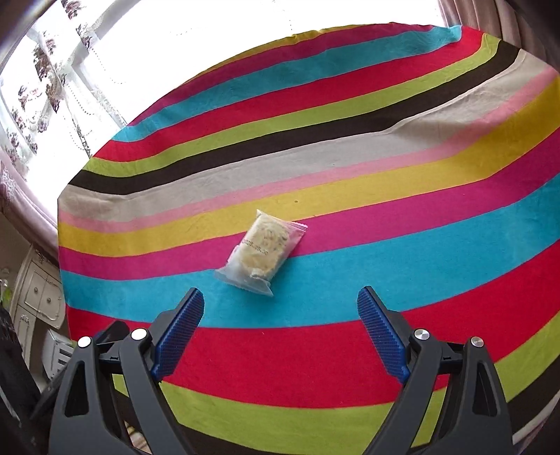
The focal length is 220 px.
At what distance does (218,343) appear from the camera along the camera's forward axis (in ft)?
0.562

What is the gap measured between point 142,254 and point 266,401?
10.91 inches

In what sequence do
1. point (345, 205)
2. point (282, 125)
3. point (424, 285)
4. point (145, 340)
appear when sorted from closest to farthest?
point (145, 340), point (424, 285), point (345, 205), point (282, 125)

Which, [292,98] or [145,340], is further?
[292,98]

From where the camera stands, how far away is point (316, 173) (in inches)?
9.89

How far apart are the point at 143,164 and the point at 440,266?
50.5cm

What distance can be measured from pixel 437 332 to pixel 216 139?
39.6cm

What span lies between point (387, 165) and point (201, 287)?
0.816 ft

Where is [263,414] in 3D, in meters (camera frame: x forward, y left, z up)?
(0.122, 0.013, -0.139)

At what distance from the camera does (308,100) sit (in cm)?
31.5

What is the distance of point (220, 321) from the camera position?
0.185 metres

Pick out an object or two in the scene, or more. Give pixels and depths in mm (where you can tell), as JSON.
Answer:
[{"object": "white drawer cabinet", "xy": [39, 293]}, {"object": "clear snack packet", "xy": [262, 258]}, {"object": "striped blanket", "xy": [314, 216], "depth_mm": 216}]

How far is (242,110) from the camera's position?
0.347 m

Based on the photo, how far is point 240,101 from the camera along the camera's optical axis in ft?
1.157

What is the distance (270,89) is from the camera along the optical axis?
1.108ft

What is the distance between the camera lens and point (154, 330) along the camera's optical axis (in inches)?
2.84

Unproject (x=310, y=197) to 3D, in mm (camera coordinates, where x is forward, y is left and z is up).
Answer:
(233, -33, 39)

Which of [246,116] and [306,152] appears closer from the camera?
[306,152]
